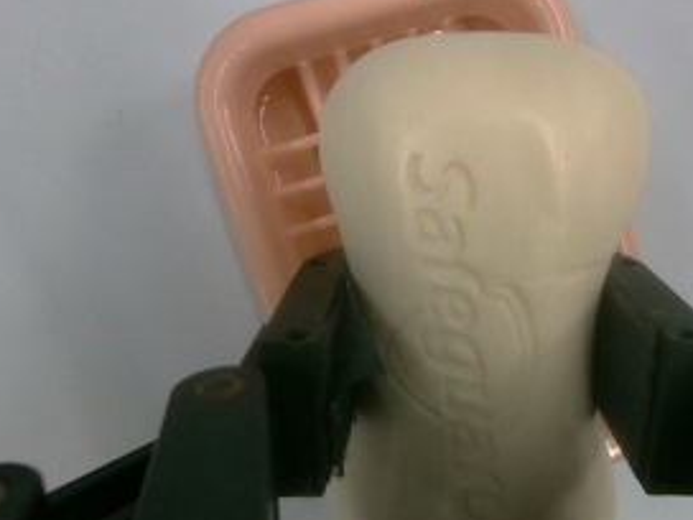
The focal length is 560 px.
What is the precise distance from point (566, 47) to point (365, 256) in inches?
1.65

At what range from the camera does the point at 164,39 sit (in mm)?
149

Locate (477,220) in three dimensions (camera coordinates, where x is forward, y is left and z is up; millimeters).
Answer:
(73, -18, 5)

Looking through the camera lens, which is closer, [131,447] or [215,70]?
[215,70]

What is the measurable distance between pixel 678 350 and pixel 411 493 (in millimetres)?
44

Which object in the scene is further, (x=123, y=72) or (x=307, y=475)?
(x=123, y=72)

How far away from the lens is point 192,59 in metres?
0.149

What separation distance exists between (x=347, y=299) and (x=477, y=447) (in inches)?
1.16

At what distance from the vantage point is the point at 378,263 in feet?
0.263

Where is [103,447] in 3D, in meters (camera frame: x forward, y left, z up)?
(0.163, 0.066, -0.052)

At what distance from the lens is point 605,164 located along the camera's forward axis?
7.1 cm

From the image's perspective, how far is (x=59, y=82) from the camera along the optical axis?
0.151 m

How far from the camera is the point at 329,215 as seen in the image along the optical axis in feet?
0.462

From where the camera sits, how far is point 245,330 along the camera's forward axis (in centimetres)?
15.8

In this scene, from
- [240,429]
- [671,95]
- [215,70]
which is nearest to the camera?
[240,429]

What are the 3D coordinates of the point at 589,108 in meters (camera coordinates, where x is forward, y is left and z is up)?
(0.071, -0.033, 0.020)

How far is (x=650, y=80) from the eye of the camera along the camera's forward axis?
0.487 feet

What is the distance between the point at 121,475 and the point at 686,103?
0.540 ft

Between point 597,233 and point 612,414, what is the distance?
28 mm

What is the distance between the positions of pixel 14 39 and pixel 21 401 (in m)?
0.094

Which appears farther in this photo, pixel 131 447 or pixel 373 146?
pixel 131 447

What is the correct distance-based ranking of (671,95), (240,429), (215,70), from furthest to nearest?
(671,95) > (215,70) > (240,429)

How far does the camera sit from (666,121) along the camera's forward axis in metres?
0.150
